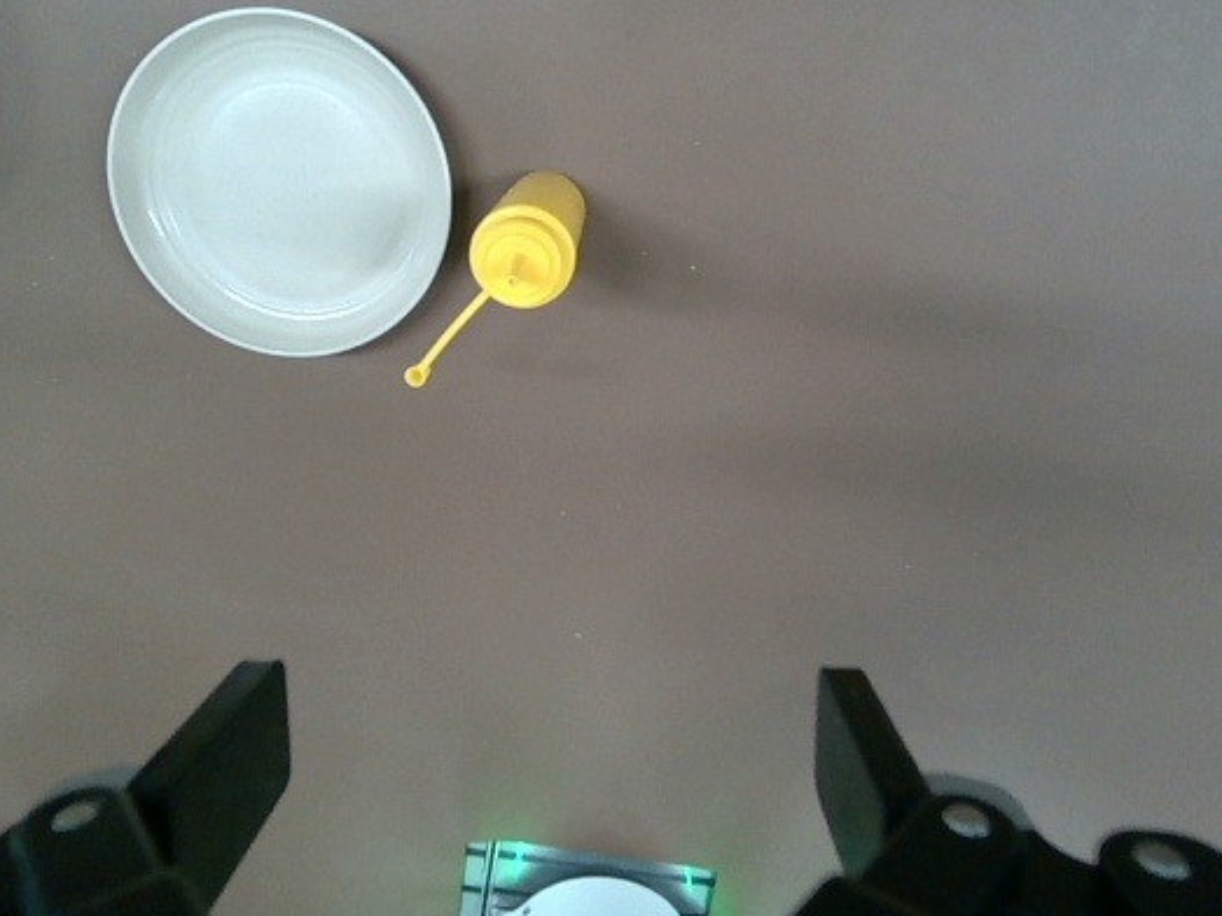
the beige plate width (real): 19.9 cm
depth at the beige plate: 53.5 cm
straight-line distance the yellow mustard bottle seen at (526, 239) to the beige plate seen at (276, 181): 22.2 cm
